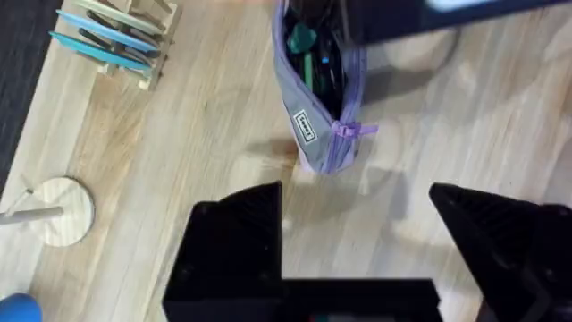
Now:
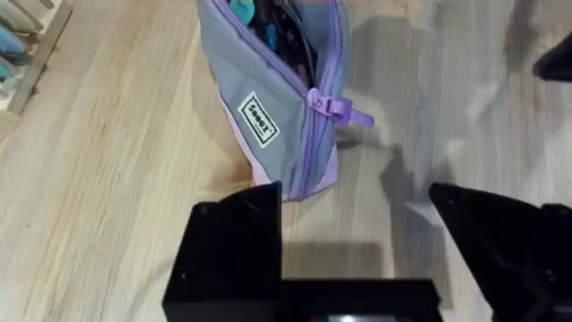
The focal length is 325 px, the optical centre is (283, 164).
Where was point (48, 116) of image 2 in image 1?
[171, 94]
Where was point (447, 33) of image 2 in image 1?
[461, 58]
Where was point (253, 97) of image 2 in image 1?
[303, 112]
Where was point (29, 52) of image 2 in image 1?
[158, 48]
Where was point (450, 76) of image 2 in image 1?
[452, 96]
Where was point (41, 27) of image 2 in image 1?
[164, 28]
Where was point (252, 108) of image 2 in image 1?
[302, 119]
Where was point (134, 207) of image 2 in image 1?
[224, 162]
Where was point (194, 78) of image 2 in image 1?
[266, 76]
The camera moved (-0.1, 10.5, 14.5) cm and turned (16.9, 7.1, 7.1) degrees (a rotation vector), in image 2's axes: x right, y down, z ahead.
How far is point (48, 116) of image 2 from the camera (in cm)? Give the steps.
In image 1: (171, 94)
Lens distortion: small
With the camera's turn undone = (171, 94) rotated by (-16.9, -7.1, -7.1) degrees = (123, 207)
Shift in y = 207 - 116 = 91 px
Pixels from centre = 207 - 164 = 43 px
Depth = (focal length * move down - pixels from centre * move ahead) / shift = (325 * 10.5 - 43 * 14.5) / 91 = (3412.5 - 623.5) / 91 = 2789 / 91 = 30.6 cm
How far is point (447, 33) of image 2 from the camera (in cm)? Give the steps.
In image 1: (461, 58)
Lens distortion: small
With the camera's turn undone = (461, 58) rotated by (-16.9, -7.1, -7.1) degrees = (397, 144)
Shift in y = 144 - 33 = 111 px
Pixels from centre = 144 - 164 = -20 px
Depth = (focal length * move down - pixels from centre * move ahead) / shift = (325 * 10.5 - (-20) * 14.5) / 111 = (3412.5 - (-290)) / 111 = 3702.5 / 111 = 33.4 cm
